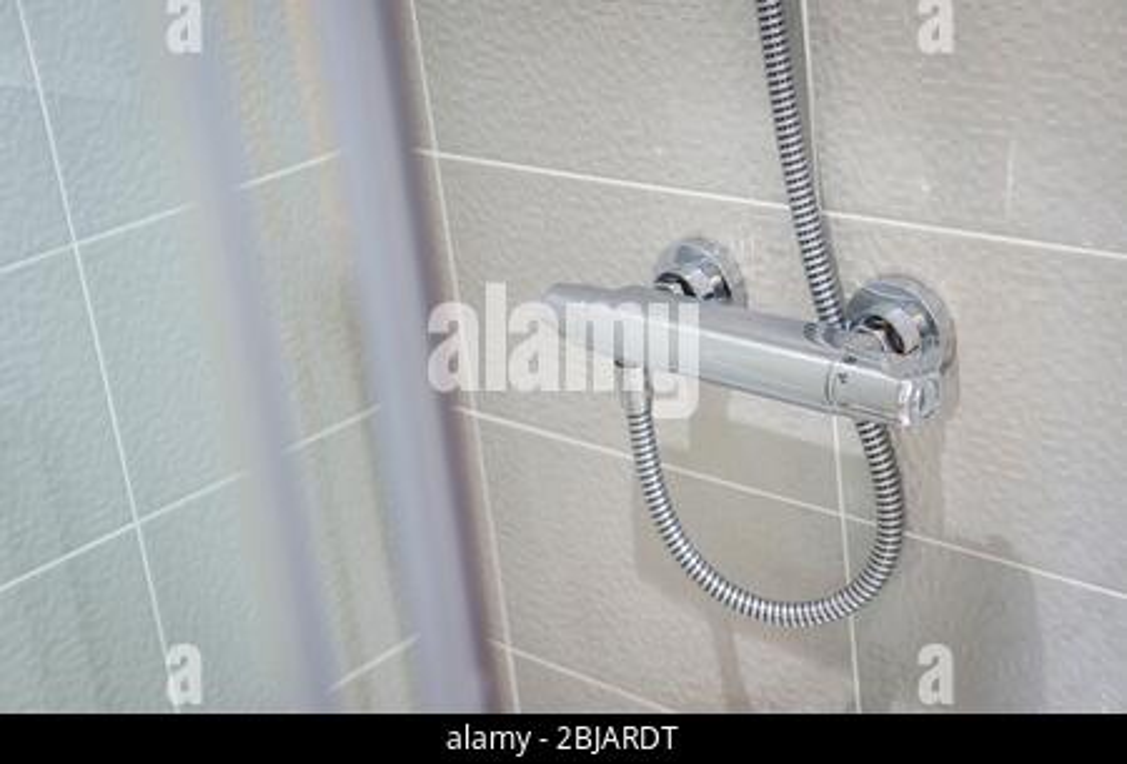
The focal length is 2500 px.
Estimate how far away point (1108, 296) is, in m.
1.457
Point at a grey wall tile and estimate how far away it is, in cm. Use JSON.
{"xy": [624, 254], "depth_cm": 167.3}
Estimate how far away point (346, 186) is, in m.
1.725
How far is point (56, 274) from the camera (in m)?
1.586
